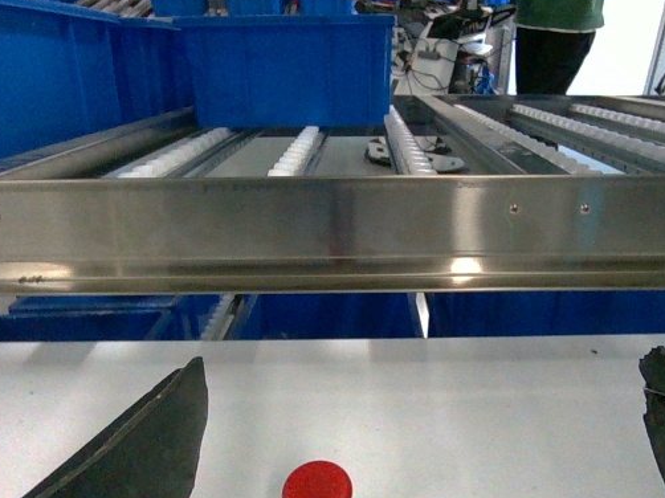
I'd like the distance from the camera to the white table seen at (468,440).
(1) 113 centimeters
(2) 67 centimeters
(3) 23 centimeters
(4) 39 centimeters
(4)
What's the z-distance of pixel (256,229) from the camera?
(1) 70 centimeters
(2) 41 centimeters
(3) 120 centimeters
(4) 205 centimeters
(2)
Distance of pixel (236,474) from the lens?
(1) 38 centimeters
(2) 22 centimeters
(3) 7 centimeters
(4) 13 centimeters
(1)
What distance separates the white table seen at (468,440) from pixel (289,164)?
(1) 53 centimeters
(2) 33 centimeters
(3) 86 centimeters
(2)
What is the distance between the camera and pixel (465,405)?
(1) 22 centimeters
(2) 42 centimeters
(2)
Estimate, in the real 3D scene, the distance from pixel (236,474) to pixel (558,424).
(1) 24 centimeters
(2) 66 centimeters
(3) 15 centimeters
(4) 40 centimeters
(1)
does pixel (100,33) sit closer to the lens than pixel (289,164) does
(1) No
(2) Yes
(1)
